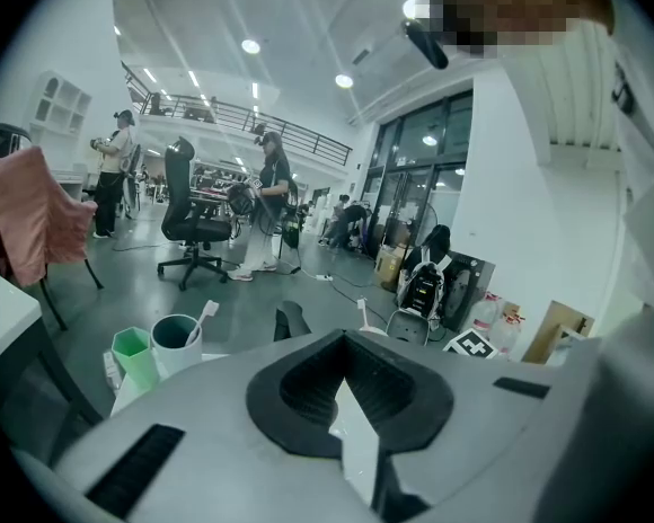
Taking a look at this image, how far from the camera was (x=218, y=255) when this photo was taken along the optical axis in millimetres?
1979

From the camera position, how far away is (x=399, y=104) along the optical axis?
130.10 inches

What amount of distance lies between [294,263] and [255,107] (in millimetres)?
5537

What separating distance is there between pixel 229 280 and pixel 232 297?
0.302 meters

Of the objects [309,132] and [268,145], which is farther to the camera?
[309,132]

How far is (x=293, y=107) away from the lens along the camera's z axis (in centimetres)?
437.9

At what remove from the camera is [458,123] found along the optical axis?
7.680 feet

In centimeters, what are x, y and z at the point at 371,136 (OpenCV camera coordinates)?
(138.1, -400.1, 453.0)

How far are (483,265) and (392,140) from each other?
4.464m

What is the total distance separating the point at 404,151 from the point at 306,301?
4.497m

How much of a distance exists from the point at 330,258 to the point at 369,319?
190.8 centimetres

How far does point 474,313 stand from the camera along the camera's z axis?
4.616 ft

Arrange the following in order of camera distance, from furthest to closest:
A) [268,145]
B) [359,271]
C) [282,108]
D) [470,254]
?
[282,108] → [359,271] → [470,254] → [268,145]

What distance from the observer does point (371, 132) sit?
4490 millimetres

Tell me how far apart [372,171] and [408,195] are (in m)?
1.764

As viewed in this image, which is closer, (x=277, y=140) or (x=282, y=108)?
(x=277, y=140)

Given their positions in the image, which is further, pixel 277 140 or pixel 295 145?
pixel 295 145

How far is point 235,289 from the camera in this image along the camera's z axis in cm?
142.8

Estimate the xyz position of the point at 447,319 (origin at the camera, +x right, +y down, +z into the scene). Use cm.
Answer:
(134.4, 68.5, 162.9)

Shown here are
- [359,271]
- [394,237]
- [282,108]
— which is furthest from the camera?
[282,108]

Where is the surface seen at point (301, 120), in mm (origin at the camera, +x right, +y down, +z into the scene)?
(-937, -4713, 4620)

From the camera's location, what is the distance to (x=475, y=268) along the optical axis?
139.5 cm

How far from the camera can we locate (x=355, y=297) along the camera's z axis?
1.958m
